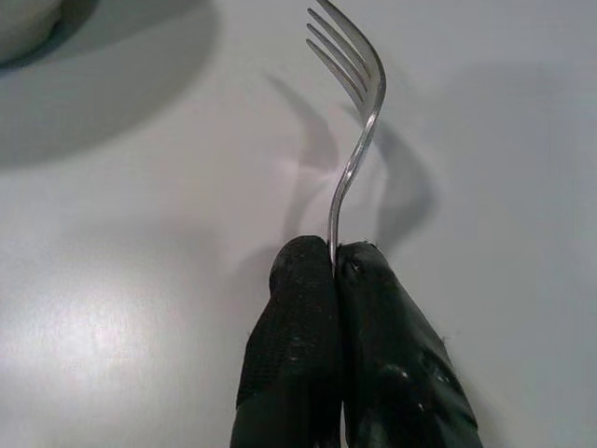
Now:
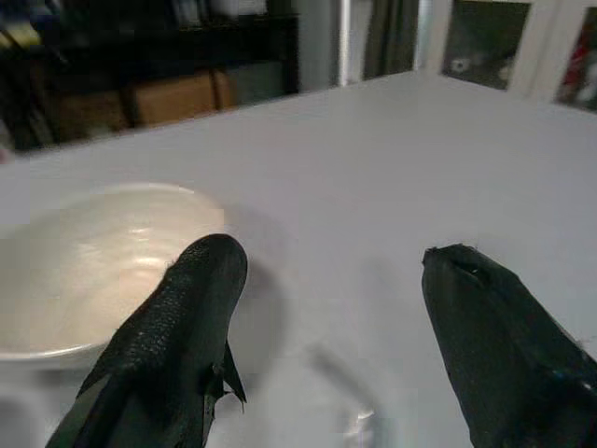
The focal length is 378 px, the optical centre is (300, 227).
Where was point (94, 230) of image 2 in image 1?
out of view
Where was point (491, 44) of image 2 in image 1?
out of view
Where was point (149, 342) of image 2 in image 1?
on the gripper
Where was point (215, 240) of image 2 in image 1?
on the gripper
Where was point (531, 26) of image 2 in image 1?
out of view
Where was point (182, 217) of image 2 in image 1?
out of view
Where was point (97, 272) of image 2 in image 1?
out of view
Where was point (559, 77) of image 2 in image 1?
out of view
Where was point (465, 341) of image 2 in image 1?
on the gripper
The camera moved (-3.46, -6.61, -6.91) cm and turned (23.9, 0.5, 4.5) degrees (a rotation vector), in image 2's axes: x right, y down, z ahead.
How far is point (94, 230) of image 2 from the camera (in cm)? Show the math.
Match in image 1: out of view, so can't triangulate
Depth by eye: about 28.5 cm
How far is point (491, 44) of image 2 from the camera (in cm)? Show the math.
Match in image 1: out of view, so can't triangulate
Depth by eye: about 95.4 cm
